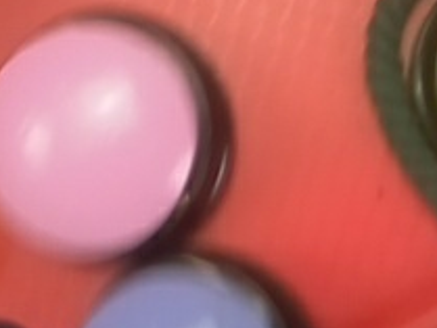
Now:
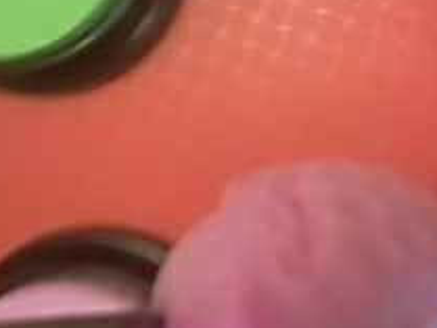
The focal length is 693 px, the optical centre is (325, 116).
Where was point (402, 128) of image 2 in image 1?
out of view
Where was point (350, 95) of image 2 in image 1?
out of view
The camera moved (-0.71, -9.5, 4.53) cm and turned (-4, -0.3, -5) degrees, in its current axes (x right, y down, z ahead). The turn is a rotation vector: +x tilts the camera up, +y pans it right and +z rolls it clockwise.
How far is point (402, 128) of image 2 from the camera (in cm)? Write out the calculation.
Same point in image 1: out of view, so can't triangulate
Estimated depth ~ 20.3 cm
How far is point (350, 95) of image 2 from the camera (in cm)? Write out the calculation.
Same point in image 1: out of view, so can't triangulate
Estimated depth ~ 20.3 cm
